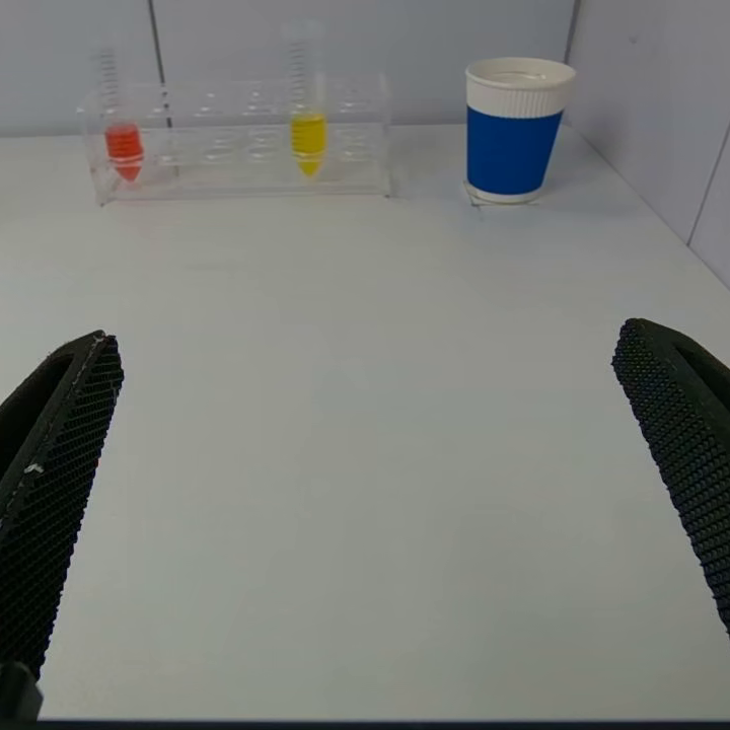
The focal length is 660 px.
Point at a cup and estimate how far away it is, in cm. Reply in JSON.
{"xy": [517, 87], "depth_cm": 44.9}
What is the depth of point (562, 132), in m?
0.636
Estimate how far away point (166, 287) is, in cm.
42.4
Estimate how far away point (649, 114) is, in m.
0.497
